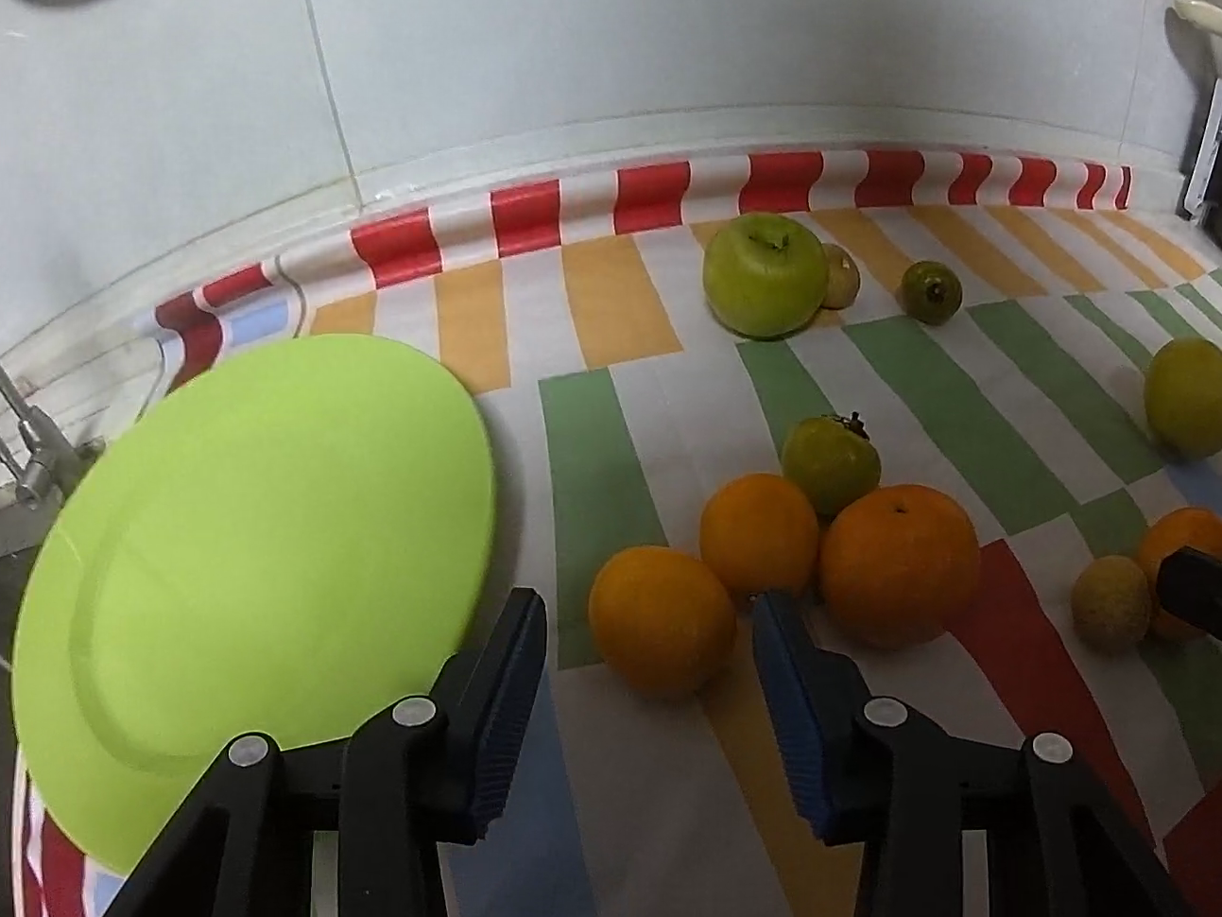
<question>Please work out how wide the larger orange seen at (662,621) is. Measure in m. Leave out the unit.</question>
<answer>0.035</answer>
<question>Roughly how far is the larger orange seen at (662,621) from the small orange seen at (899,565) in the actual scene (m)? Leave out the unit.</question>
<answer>0.054</answer>
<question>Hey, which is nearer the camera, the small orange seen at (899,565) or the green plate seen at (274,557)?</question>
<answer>small orange</answer>
